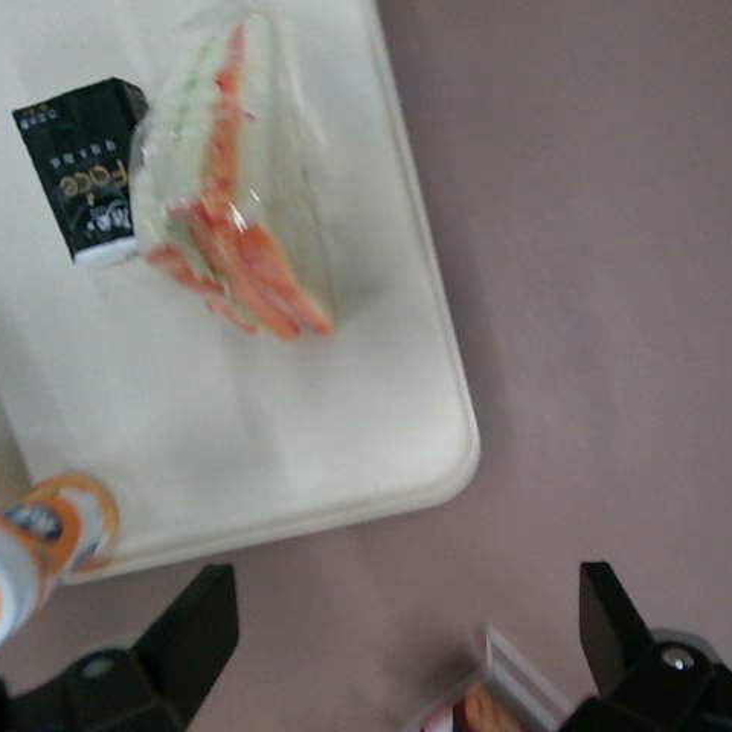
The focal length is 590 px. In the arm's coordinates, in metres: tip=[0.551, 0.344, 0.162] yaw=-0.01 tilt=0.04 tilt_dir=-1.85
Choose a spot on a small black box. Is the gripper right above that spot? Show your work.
Small black box: at (75, 133)
Where the gripper would land: (436, 416)
Error right in the picture ≈ -0.159 m
Error up in the picture ≈ 0.142 m
Picture right, in the arm's axes = (cos(yaw), sin(yaw)) = (cos(-0.01), sin(-0.01)) = (1.000, -0.010)
Picture up, in the arm's axes = (-sin(yaw), cos(yaw)) = (0.010, 1.000)
Move = error right × picture right + error up × picture up = -0.159 × (1.000, -0.010) + 0.142 × (0.010, 1.000) = (-0.158, 0.144) m
Target = tip + move = (0.551, 0.344) + (-0.158, 0.144) = (0.393, 0.488) m
Distance to move = √((-0.158)² + 0.144²) = 0.214 m
Lined up (within 0.02 m)? 0.214 ≥ 0.02, so no
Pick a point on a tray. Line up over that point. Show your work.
Tray: at (227, 441)
Where the gripper would land: (436, 416)
Error right in the picture ≈ -0.114 m
Error up in the picture ≈ -0.012 m
Picture right, in the arm's axes = (cos(yaw), sin(yaw)) = (cos(-0.01), sin(-0.01)) = (1.000, -0.010)
Picture up, in the arm's axes = (-sin(yaw), cos(yaw)) = (0.010, 1.000)
Move = error right × picture right + error up × picture up = -0.114 × (1.000, -0.010) + (-0.012) × (0.010, 1.000) = (-0.114, -0.011) m
Target = tip + move = (0.551, 0.344) + (-0.114, -0.011) = (0.437, 0.333) m
Distance to move = √((-0.114)² + (-0.011)²) = 0.115 m
Lined up before the move (within 0.02 m)? 0.115 ≥ 0.02, so no
